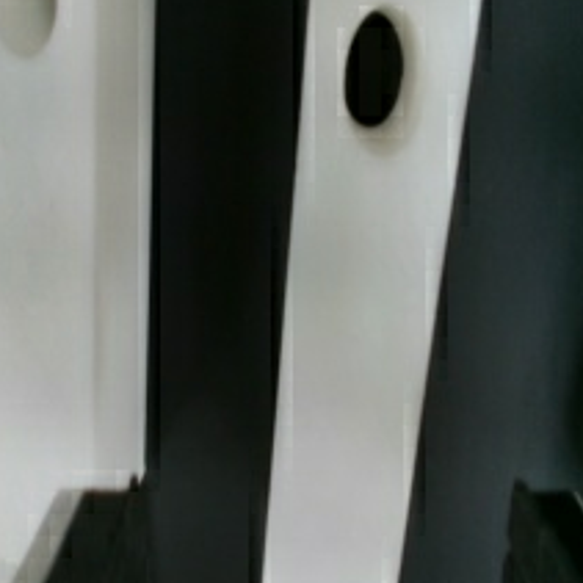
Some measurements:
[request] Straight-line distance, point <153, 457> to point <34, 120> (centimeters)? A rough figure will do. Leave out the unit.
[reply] 6
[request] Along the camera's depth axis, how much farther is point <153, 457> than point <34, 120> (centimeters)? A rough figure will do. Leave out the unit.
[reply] 4
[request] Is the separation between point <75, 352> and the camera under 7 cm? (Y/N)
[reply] N
